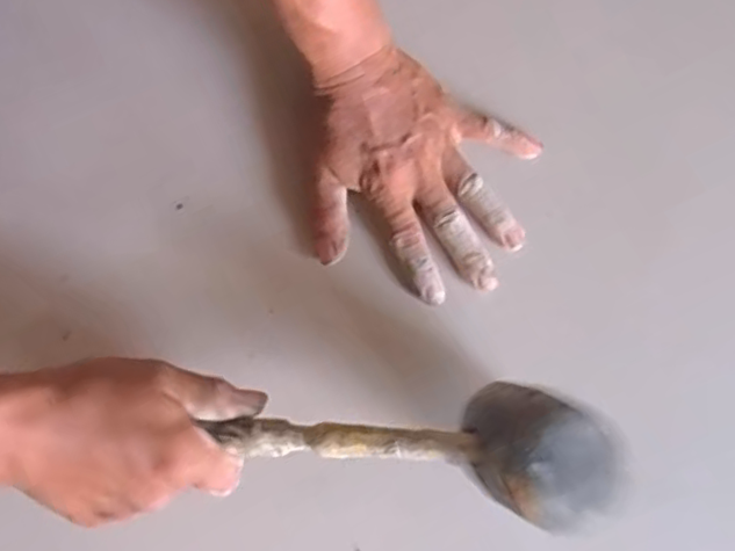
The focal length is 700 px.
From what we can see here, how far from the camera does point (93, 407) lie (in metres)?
0.320

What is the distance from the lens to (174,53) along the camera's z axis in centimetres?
42.8

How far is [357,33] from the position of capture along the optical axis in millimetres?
381

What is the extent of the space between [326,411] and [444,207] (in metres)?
0.139

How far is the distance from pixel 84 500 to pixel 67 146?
0.214m

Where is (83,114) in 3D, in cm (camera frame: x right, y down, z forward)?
(-18.3, -10.4, 42.3)

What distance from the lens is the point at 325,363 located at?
1.397ft

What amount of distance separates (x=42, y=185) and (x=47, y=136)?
0.032 meters

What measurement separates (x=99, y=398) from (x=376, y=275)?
181 millimetres

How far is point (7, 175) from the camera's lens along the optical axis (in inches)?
16.24

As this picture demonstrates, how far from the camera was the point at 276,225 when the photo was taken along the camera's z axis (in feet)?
1.415

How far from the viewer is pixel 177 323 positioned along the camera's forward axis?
1.381ft

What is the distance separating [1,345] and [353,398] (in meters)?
0.209

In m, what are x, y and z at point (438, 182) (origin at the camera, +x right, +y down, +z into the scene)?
(0.040, -0.057, 0.423)

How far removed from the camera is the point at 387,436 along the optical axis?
0.363 meters

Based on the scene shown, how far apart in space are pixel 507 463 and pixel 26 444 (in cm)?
21.6

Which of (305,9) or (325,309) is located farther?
(325,309)

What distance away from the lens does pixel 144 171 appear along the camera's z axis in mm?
422

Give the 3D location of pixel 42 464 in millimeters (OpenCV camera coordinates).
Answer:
(-148, 85, 313)

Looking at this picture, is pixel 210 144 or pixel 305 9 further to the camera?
pixel 210 144
